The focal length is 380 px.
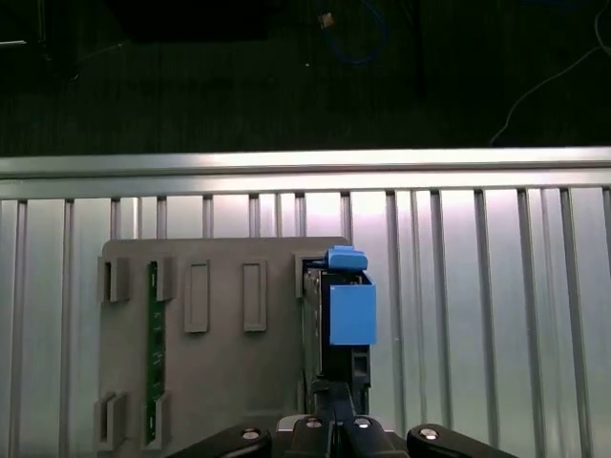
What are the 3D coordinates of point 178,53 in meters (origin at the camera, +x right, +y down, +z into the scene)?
(-0.404, -0.568, 1.183)

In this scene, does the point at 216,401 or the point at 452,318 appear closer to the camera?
the point at 216,401

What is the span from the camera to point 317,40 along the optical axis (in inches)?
47.41

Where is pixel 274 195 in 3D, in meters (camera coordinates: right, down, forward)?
(-0.027, -0.033, 0.328)

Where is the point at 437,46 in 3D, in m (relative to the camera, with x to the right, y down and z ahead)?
(0.429, -0.611, 1.219)

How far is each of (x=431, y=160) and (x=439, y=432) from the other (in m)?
0.27

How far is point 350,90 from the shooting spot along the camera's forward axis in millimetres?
1194

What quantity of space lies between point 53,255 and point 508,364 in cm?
39.9

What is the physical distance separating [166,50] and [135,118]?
242mm

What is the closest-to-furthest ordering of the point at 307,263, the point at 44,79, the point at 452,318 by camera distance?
1. the point at 307,263
2. the point at 452,318
3. the point at 44,79

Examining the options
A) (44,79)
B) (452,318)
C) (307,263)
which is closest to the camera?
(307,263)

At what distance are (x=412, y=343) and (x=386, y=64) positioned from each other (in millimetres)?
1104

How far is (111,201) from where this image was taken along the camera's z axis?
12.72 inches

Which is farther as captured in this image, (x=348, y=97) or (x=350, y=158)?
(x=348, y=97)

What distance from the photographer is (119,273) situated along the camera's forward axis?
29.1 cm

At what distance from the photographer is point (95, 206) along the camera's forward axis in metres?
0.32

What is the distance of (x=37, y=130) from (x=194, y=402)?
1.21 metres

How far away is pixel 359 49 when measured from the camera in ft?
3.96

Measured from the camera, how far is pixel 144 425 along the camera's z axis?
276 mm

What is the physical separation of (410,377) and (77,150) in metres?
1.21

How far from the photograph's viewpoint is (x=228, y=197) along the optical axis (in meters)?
0.33

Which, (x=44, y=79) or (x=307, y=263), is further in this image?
(x=44, y=79)

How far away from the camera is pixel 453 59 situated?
1.22m
